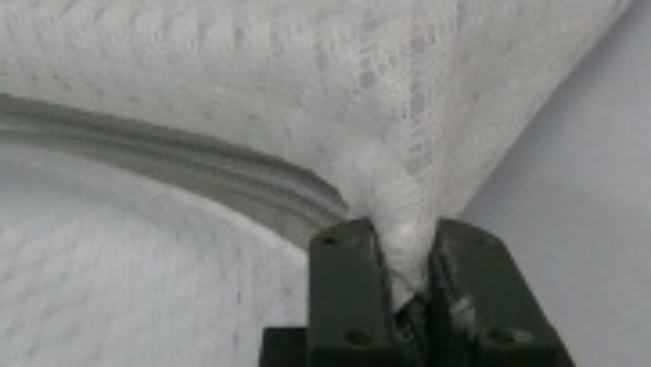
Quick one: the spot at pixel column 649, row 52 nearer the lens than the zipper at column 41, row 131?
Yes
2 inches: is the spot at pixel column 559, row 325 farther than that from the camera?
Yes
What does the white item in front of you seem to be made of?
Knitted or mesh-like fabric
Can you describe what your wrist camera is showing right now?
My two dark gripper fingers are at the bottom of the view, closed around a bunched-up fold of white textured fabric. A grey zipper-like strip curves in from the left toward the fingers, with more white material below it. A plain pale grey surface is visible on the right.
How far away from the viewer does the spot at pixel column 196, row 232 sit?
Somewhere near 5.4 inches.
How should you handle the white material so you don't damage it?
Keep a firm but gentle grip and pull slowly so the open weave doesn't snag or tear.
